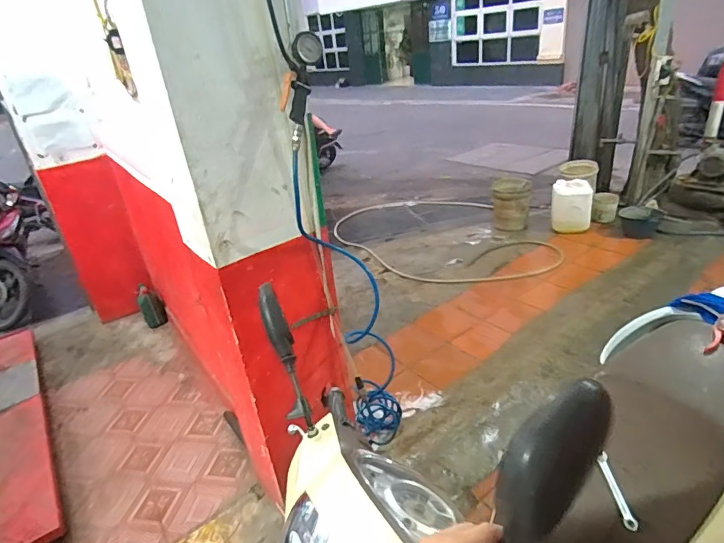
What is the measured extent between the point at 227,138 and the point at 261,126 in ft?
0.304

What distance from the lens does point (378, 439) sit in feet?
6.478

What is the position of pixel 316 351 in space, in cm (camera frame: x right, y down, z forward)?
(-14.6, 25.7, 147.8)

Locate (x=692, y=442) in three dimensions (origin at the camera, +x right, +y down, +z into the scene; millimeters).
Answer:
(634, 328, 887)

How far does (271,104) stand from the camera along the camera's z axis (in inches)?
43.85

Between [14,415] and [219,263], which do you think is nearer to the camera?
[219,263]

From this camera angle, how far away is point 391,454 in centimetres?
190.7

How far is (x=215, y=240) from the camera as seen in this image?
115.4cm

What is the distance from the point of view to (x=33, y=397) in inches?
91.44

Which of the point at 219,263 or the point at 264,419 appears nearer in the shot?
the point at 219,263

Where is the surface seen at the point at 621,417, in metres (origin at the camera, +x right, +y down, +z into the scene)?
(0.549, 0.310, 0.977)

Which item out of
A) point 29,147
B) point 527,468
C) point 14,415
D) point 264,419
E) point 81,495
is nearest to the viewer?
point 527,468

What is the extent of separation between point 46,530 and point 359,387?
1.253 meters

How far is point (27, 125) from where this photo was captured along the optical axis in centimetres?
233.6

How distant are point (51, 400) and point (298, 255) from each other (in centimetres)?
188.2

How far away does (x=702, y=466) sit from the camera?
2.788 feet

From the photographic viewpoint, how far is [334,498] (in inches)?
24.24

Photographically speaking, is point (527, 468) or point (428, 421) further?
point (428, 421)

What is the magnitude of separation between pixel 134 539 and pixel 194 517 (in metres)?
0.213

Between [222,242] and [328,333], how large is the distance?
0.483 meters

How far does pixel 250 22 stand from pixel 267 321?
682 mm

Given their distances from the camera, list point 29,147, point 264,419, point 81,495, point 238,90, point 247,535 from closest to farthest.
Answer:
point 238,90
point 264,419
point 247,535
point 81,495
point 29,147

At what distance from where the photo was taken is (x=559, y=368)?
90.20 inches
